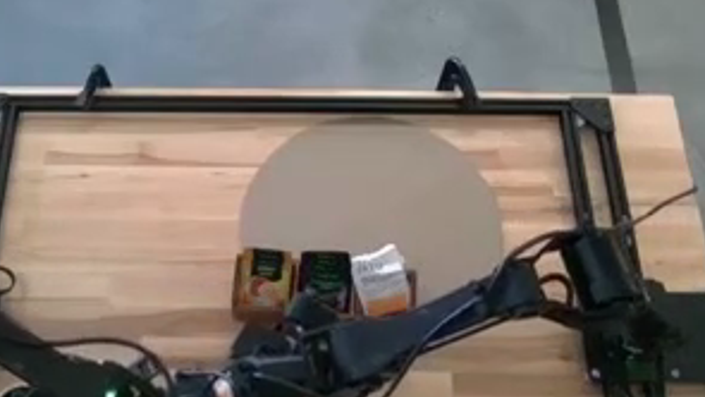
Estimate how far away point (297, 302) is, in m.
0.950
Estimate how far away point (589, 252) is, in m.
0.706
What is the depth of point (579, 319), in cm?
69.3
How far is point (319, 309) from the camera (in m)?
0.952
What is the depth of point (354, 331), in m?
0.780
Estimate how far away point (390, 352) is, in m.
0.754
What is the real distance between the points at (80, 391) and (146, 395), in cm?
8.0
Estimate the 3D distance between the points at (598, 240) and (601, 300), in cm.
5.6
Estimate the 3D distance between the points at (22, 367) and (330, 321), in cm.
39.8
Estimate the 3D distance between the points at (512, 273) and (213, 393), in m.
0.366
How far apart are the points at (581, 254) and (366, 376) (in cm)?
23.6
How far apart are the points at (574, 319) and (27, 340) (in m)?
0.504
